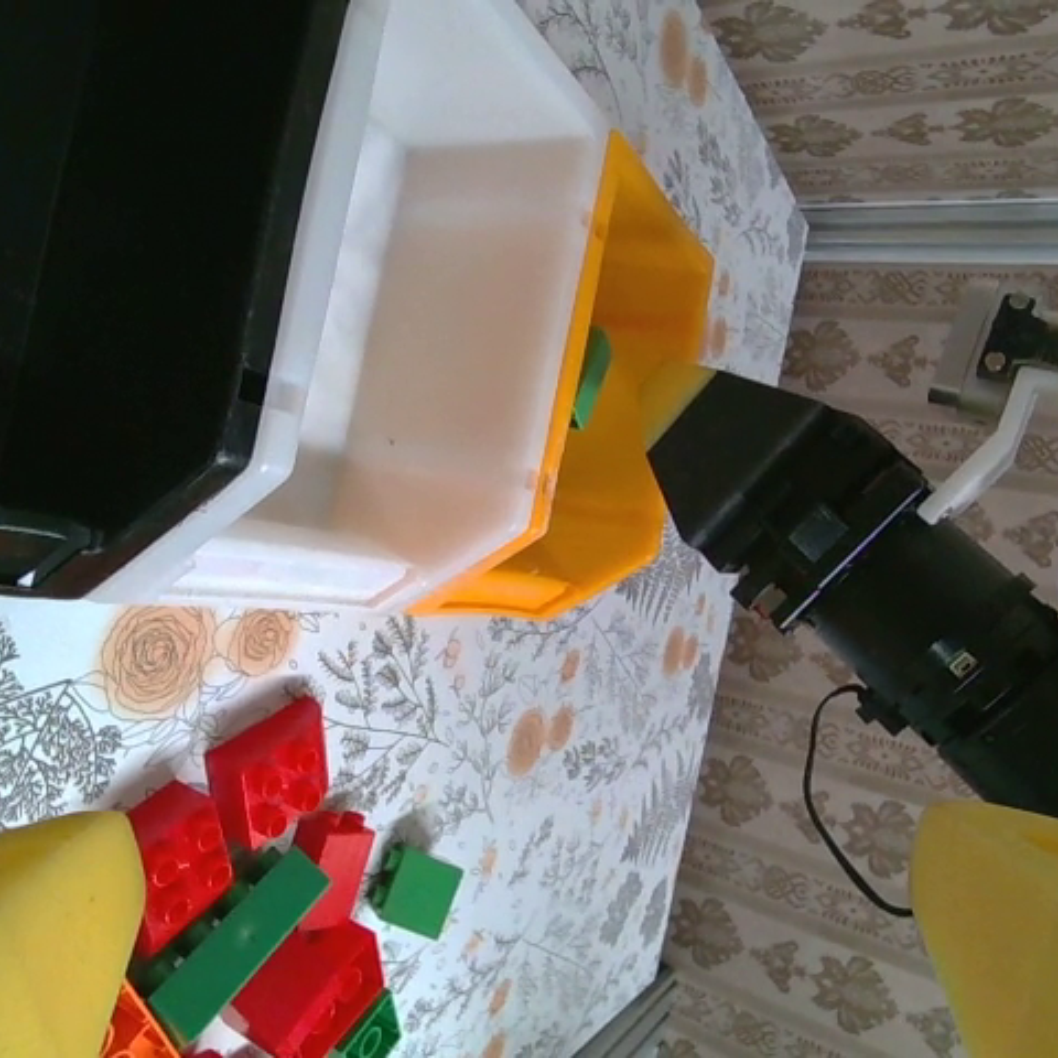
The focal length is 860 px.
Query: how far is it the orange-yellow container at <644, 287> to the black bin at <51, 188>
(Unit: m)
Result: Straight line: 0.256 meters.
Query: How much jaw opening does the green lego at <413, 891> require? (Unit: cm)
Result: 3.4 centimeters wide.
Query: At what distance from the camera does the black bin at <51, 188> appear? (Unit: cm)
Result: 21.3 centimeters or so.
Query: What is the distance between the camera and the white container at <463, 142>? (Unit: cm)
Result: I'd say 30.7 centimeters.
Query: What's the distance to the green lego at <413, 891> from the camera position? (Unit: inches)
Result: Roughly 14.3 inches.
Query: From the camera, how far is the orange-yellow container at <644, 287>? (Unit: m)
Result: The camera is 0.396 meters from the orange-yellow container at <644, 287>.
